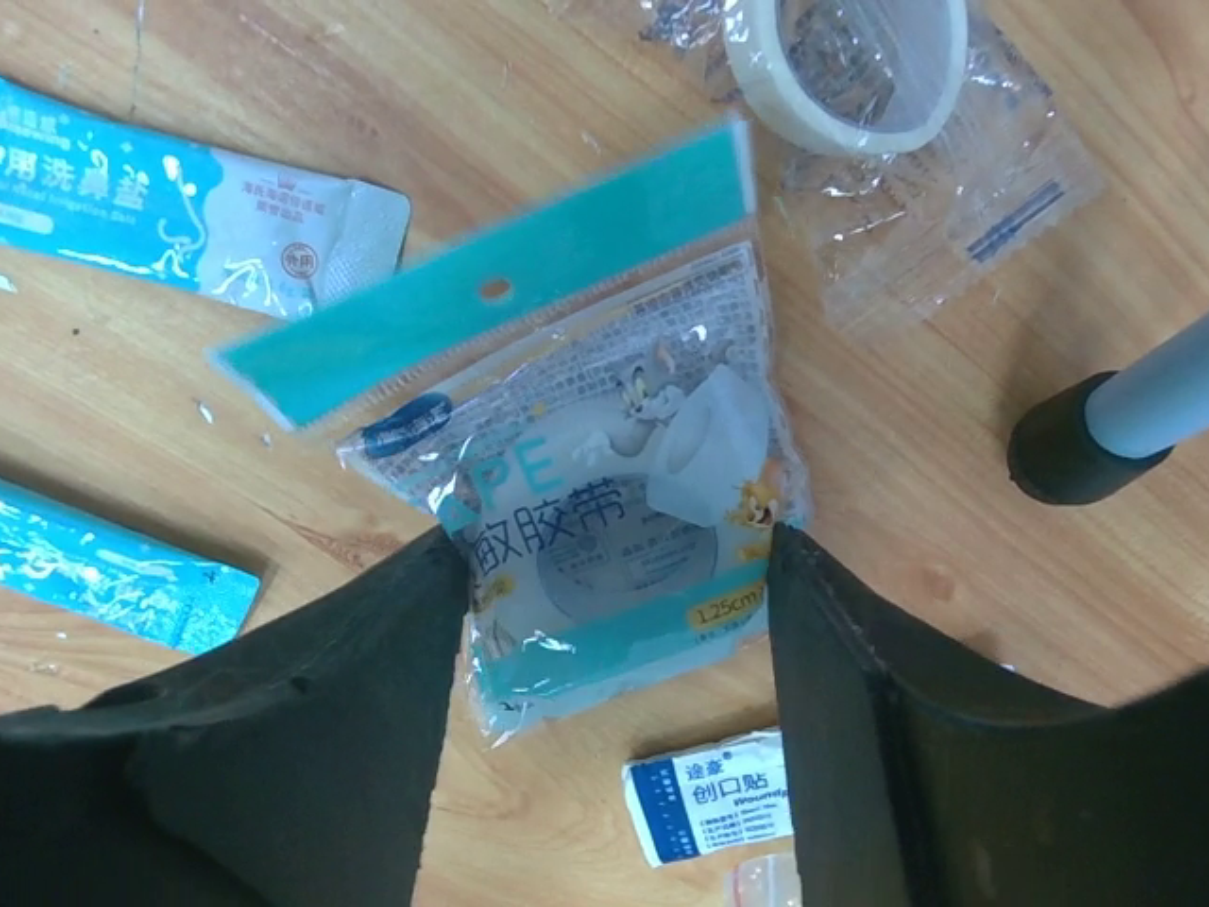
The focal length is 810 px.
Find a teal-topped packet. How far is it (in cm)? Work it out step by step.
Pixel: (4, 169)
Endpoints: (108, 269), (148, 131)
Apparent span = √((148 - 108)² + (269 - 131)²) = 144 px
Real span ≈ 2.2 cm
Depth = focal length × real span / apparent span = 810 × 2.2 / 144 = 12.4 cm
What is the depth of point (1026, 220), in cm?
13.7
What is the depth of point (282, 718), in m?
0.068
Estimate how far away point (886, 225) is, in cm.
13.5
